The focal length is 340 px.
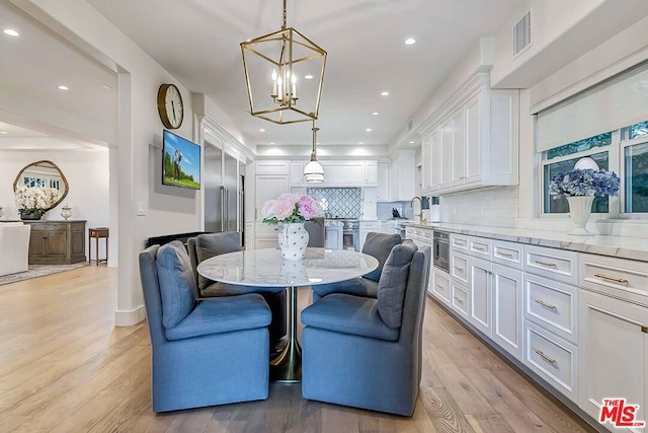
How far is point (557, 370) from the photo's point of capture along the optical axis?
73.9 inches

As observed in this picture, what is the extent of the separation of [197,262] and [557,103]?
3270mm

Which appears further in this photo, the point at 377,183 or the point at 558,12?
the point at 377,183

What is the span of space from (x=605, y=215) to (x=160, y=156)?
4088 mm

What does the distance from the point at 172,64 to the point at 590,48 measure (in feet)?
12.4

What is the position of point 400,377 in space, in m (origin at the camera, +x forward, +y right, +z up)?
(1.77, 0.40, -0.83)

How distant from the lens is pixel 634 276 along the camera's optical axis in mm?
1421

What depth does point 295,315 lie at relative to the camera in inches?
87.9

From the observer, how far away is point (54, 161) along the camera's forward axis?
789cm

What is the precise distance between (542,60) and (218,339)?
302 cm

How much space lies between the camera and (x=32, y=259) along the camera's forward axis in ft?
23.8

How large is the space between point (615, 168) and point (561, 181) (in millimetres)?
504

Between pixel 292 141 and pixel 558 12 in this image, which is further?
pixel 292 141

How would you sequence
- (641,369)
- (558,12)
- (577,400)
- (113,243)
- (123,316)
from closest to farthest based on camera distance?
(641,369) → (577,400) → (558,12) → (123,316) → (113,243)

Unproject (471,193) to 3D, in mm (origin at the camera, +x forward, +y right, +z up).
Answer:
(4199, 1817, 287)

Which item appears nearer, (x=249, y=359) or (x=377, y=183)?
(x=249, y=359)

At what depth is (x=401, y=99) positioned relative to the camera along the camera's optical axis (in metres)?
4.88

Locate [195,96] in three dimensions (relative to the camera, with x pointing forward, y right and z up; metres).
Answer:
(4.63, -1.74, 1.62)

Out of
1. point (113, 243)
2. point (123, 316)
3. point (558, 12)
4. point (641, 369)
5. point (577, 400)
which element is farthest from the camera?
point (113, 243)

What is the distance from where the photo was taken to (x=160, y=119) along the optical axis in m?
3.78

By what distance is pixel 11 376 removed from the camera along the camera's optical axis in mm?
2250

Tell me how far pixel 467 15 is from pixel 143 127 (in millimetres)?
3138

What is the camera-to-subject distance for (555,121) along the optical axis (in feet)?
9.51
